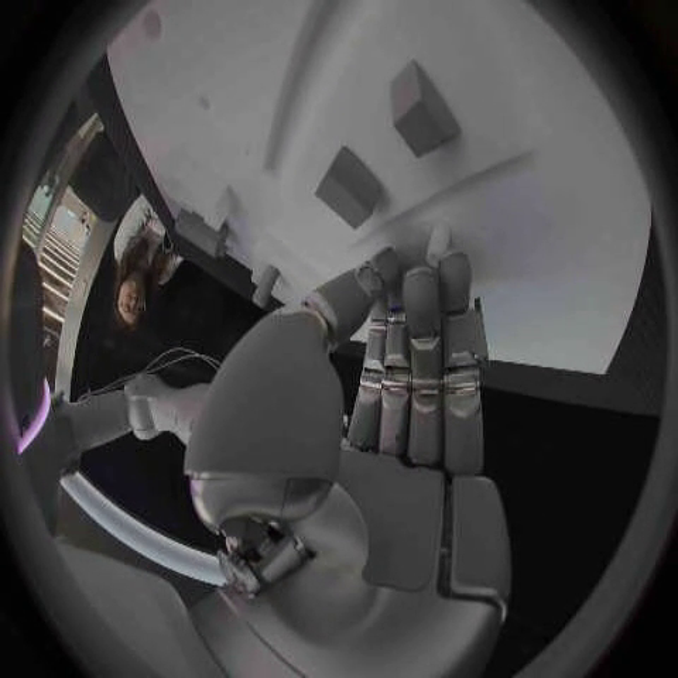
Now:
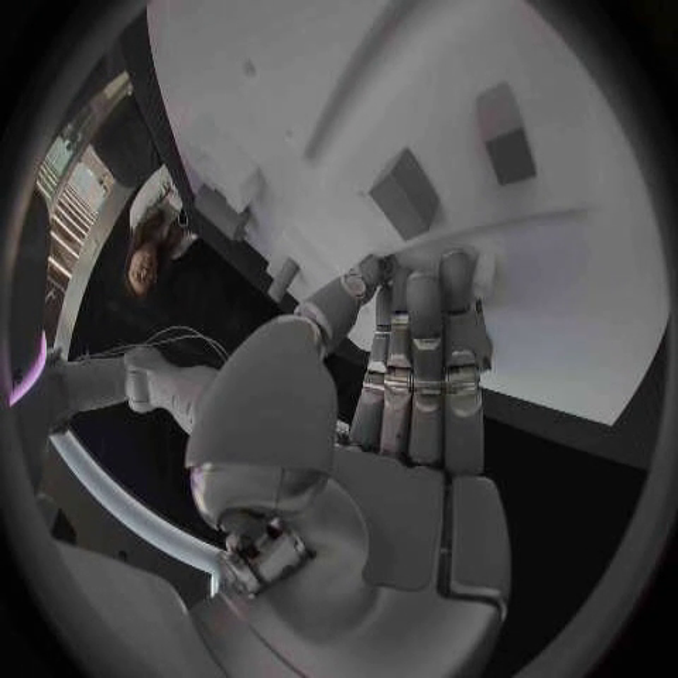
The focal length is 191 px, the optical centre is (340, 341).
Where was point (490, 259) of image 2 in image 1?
[444, 229]
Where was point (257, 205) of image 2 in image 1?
[233, 220]
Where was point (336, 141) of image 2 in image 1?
[288, 152]
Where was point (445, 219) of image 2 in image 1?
[392, 201]
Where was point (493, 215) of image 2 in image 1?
[433, 186]
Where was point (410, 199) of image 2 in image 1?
[348, 192]
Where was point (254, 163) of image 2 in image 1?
[224, 182]
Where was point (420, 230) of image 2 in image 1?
[364, 217]
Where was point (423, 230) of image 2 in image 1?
[366, 217]
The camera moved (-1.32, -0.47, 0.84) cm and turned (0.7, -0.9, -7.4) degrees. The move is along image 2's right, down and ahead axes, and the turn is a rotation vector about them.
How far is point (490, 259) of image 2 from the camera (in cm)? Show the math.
Same point in image 1: (444, 229)
Lens distortion: too large to triangulate
Depth: about 6.9 cm
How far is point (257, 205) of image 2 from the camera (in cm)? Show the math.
Same point in image 1: (233, 220)
Lens distortion: too large to triangulate
Depth: about 16.0 cm
